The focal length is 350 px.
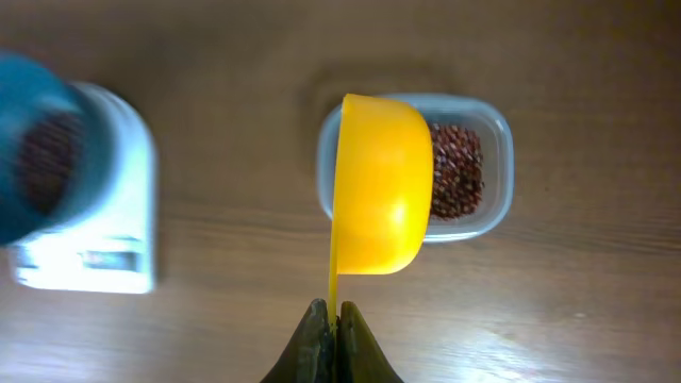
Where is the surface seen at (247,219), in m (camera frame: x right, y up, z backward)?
(-0.098, -0.031, -0.378)

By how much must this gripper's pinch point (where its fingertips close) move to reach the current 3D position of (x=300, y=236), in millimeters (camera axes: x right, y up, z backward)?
(-39, -14, -277)

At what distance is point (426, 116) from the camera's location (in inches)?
12.18

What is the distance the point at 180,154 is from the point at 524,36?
0.389 meters

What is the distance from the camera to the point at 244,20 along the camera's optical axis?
0.384 meters

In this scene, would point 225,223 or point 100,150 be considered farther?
point 225,223

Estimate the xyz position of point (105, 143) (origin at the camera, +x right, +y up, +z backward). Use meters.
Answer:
(-0.215, 0.045, -0.319)

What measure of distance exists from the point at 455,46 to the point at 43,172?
44.9cm

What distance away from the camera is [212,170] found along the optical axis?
383 millimetres

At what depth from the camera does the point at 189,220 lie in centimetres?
38.4

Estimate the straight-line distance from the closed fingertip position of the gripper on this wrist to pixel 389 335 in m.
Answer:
0.294

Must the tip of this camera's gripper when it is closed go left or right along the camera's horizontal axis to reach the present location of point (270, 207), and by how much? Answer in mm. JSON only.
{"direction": "left", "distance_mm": 72}

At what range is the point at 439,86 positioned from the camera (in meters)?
0.360

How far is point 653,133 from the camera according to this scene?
13.30 inches

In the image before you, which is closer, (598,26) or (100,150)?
(100,150)

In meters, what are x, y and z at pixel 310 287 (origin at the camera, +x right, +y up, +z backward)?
(-0.029, -0.103, -0.369)

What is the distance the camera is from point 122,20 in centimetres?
39.8

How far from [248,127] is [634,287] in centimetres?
42.6

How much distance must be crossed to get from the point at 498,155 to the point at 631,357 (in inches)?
9.83

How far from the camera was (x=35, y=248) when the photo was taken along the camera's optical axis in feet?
1.253

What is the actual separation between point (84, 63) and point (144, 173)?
163 millimetres

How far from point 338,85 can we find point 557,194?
250 mm

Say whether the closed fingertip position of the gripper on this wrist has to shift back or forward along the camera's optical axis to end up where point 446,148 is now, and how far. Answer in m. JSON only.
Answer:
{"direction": "forward", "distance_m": 0.225}

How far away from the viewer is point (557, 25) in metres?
0.350

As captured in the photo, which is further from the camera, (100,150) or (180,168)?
(180,168)
